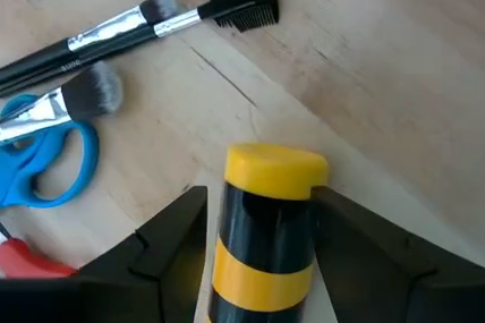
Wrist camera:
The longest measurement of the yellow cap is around 3.2 centimeters.
